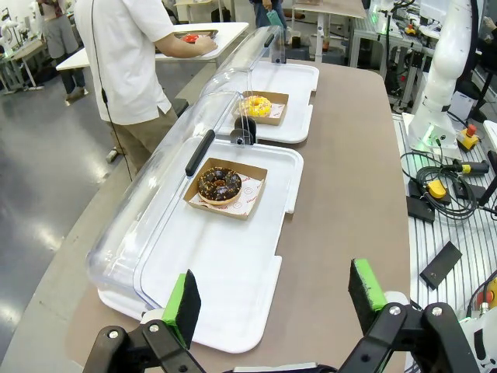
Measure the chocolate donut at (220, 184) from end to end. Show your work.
True span: about 8.8 cm
Endpoints: (198, 185), (241, 185)
Span in the image = 241 - 198 = 43 px
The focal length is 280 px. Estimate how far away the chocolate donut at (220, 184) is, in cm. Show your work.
Distance from the camera = focal length * true span / span in the image = 280 * 8.8 / 43 = 57.3 cm
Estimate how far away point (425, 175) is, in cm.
79.4
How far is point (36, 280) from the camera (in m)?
1.380
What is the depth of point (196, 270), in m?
0.481
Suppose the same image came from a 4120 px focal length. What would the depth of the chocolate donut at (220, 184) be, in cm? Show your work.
Distance from the camera = focal length * true span / span in the image = 4120 * 8.8 / 43 = 843.2 cm
